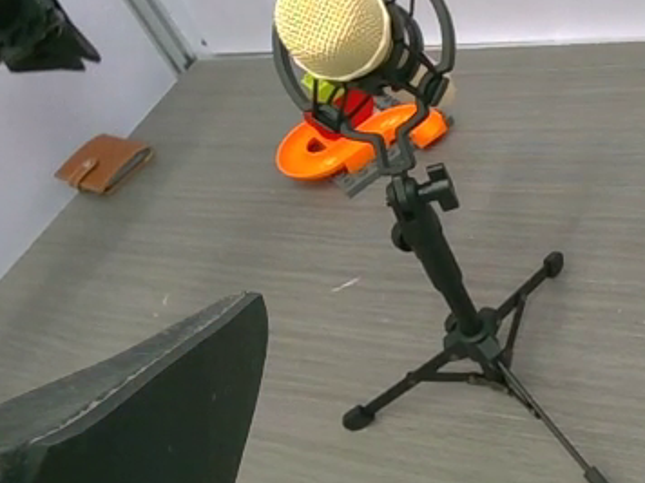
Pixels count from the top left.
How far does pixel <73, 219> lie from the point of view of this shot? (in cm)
approx. 93 cm

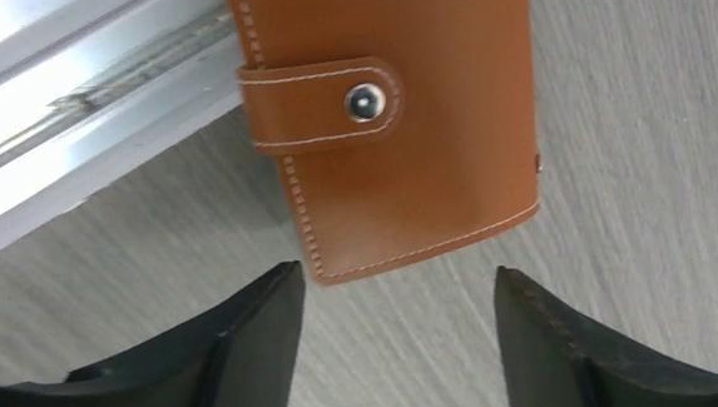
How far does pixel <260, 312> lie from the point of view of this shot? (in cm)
approx. 10 cm

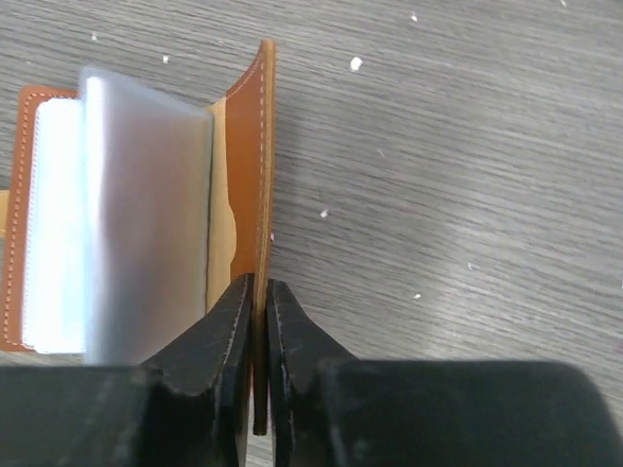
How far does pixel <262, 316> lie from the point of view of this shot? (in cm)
approx. 12 cm

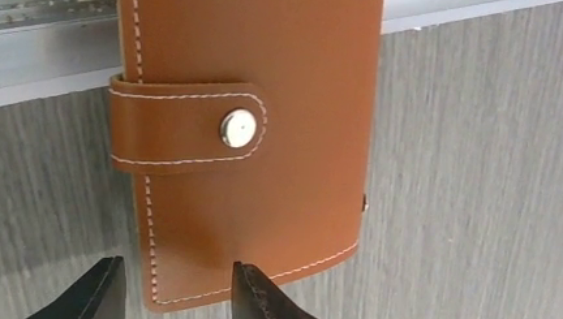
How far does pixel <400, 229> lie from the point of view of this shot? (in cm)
approx. 23 cm

